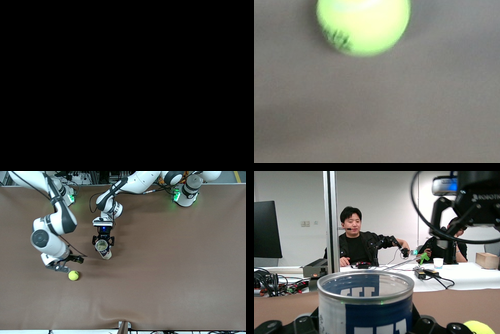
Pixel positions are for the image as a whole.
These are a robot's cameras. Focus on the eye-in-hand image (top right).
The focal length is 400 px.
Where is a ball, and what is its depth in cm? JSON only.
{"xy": [362, 7], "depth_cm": 27.2}
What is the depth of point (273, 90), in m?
0.343
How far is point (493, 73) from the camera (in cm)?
33.6
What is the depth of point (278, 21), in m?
0.333
